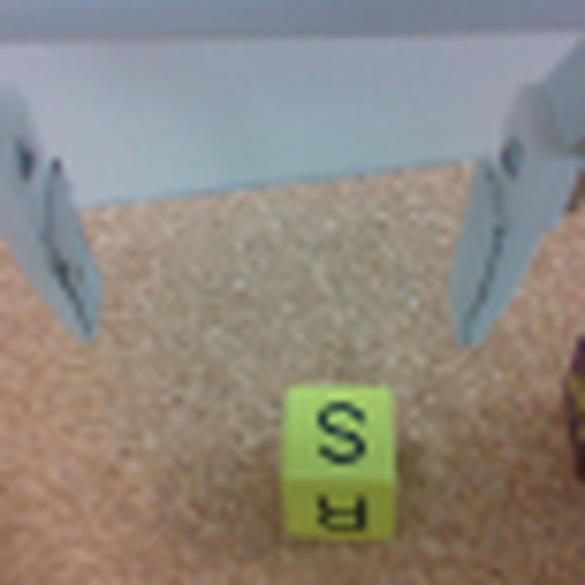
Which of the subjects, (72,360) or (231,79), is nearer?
(72,360)

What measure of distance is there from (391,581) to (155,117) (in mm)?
227

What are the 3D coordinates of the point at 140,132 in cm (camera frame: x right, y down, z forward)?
(-6.9, -7.3, 36.6)

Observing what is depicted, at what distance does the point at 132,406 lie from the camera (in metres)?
0.295

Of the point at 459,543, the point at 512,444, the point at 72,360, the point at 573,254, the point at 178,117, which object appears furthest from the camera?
the point at 178,117

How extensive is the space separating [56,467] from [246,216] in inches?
5.50

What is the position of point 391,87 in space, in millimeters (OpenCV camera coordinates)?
(47, -97, 379)

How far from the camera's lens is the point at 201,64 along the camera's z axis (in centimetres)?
36.5

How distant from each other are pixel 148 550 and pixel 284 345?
0.305 ft

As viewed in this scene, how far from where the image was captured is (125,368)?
1.006 feet

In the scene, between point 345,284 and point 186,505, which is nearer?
point 186,505

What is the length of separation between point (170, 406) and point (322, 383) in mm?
57

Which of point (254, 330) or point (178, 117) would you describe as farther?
point (178, 117)

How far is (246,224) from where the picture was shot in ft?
1.174

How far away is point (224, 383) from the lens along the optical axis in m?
0.300

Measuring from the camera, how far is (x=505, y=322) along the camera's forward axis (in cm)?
31.4

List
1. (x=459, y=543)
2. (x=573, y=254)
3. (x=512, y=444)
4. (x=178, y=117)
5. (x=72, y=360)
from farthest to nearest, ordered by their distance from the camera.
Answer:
1. (x=178, y=117)
2. (x=573, y=254)
3. (x=72, y=360)
4. (x=512, y=444)
5. (x=459, y=543)

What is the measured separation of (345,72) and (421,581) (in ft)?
0.761

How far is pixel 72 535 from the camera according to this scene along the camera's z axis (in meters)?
0.262

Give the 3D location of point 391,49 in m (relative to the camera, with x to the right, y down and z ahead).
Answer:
(0.046, -0.114, 0.377)

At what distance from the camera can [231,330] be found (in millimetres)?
317

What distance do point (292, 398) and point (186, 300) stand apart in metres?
0.094

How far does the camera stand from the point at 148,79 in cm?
36.3
